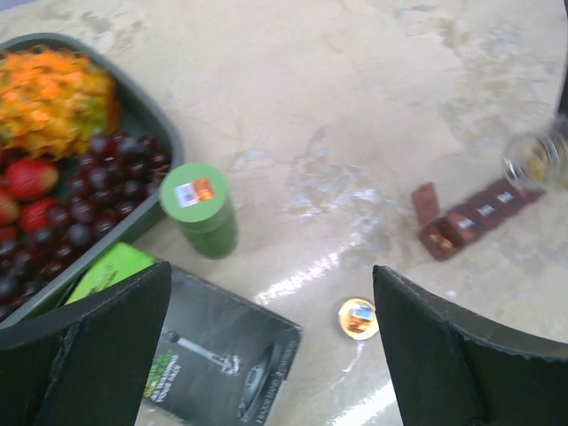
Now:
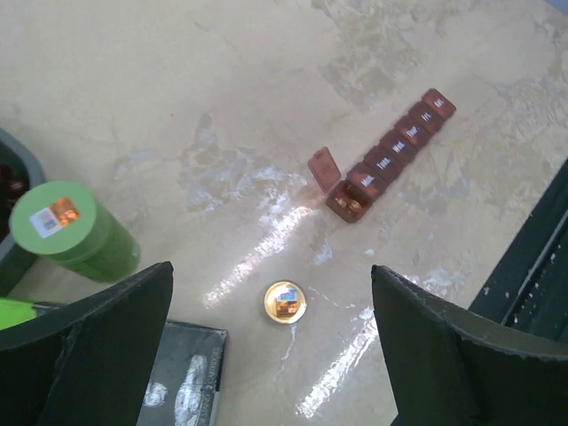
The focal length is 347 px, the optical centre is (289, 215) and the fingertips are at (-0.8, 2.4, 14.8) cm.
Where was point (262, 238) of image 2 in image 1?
[349, 253]
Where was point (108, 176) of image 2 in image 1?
[227, 165]
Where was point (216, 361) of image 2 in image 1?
[290, 353]
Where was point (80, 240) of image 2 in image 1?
[208, 216]
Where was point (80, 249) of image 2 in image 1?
[204, 224]
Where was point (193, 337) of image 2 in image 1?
[274, 325]
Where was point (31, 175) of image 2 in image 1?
[174, 152]
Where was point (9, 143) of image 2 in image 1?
[164, 122]
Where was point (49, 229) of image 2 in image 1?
[187, 201]
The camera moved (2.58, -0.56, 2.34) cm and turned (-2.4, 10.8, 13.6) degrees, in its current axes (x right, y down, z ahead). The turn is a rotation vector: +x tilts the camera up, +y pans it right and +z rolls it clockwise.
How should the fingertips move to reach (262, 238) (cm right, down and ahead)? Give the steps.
In image 1: (349, 253)
Lens distortion: small
Corrected for the turn = (349, 253) rotated by (2.4, -10.8, -13.6) degrees = (289, 231)
Parallax in x = 289 - 262 = 27 px
Pixels from centre = 289 - 289 = 0 px
Depth = (focal length * move right - pixels from centre * move ahead) / parallax = (347 * 2.58 - 0 * 2.34) / 27 = (895.26 - 0) / 27 = 895.26 / 27 = 33.2 cm
Right of the camera = (x - centre x) * depth / focal length = (262 - 289) * 33.2 / 347 = -2.6 cm
Down from the camera = (y - centre y) * depth / focal length = (238 - 215) * 33.2 / 347 = 2.2 cm
From the fingertips = (right, down, depth) - fingertips = (-2.6, 2.2, 33.2) - (-0.8, 2.4, 14.8) = (-1.8, -0.2, 18.4) cm
Would closing now pinch that exact spot? no
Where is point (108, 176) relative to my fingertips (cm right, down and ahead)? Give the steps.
In image 1: (227, 165)
Lens distortion: small
Corrected for the turn = (227, 165) rotated by (2.4, -10.8, -13.6) degrees = (144, 172)
Parallax in x = 144 - 108 = 36 px
Pixels from centre = 144 - 289 = -145 px
Depth = (focal length * move right - pixels from centre * move ahead) / parallax = (347 * 2.58 - (-145) * 2.34) / 36 = (895.26 - (-339.3)) / 36 = 1234.56 / 36 = 34.3 cm
Right of the camera ≈ -18.1 cm
Down from the camera ≈ -3.9 cm
From the fingertips = (right, down, depth) - fingertips = (-18.1, -3.9, 34.3) - (-0.8, 2.4, 14.8) = (-17.3, -6.3, 19.5) cm
Would closing now pinch that exact spot? no
